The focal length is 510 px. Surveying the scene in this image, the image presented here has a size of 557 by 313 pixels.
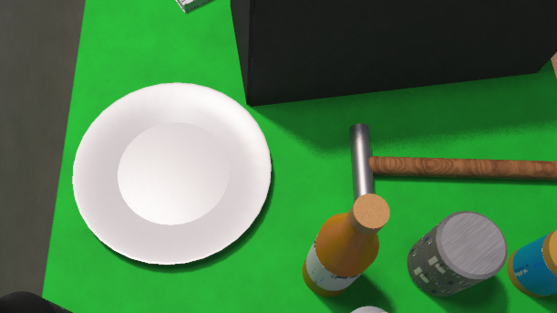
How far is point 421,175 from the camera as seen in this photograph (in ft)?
2.23

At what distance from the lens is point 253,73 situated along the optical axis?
0.65 meters

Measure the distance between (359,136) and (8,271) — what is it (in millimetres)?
620

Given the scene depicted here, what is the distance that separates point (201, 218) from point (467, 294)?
0.34 m

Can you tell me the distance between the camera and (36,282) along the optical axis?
0.94m

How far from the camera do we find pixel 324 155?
698mm

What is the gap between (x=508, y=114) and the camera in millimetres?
747

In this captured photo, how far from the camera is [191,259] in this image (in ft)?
1.98

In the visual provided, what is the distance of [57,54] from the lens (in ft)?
3.54

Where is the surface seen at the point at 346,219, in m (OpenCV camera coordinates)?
(0.059, 0.055, 0.447)

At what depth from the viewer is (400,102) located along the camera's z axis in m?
0.74

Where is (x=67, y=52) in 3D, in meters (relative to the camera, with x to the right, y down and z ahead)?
(-0.482, -0.237, 1.138)

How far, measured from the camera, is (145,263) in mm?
617

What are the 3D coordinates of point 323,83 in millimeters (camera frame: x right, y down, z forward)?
(60, -99, 700)
